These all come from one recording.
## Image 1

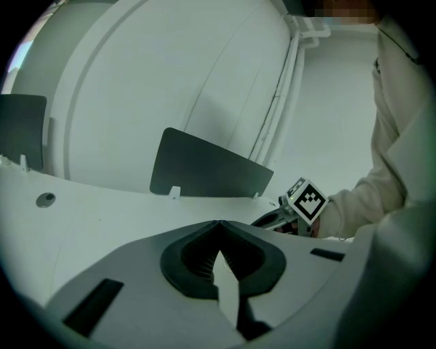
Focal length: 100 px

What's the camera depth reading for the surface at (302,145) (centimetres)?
About 66.0 cm
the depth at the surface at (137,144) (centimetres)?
About 30.0 cm
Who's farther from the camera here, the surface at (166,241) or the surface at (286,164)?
The surface at (286,164)
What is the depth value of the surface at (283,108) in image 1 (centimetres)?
About 61.3 cm
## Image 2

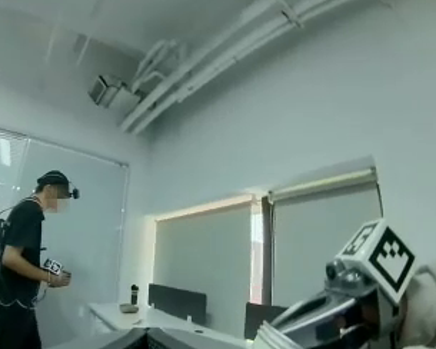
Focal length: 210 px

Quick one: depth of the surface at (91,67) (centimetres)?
About 225.7 cm
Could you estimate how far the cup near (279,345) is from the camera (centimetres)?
About 18.0 cm
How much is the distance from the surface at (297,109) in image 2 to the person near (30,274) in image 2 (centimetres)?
About 189.3 cm
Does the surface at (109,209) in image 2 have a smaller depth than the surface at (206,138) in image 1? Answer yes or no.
No
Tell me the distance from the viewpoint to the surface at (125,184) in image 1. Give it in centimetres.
About 32.0 cm
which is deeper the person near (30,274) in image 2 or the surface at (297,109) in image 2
The surface at (297,109) in image 2
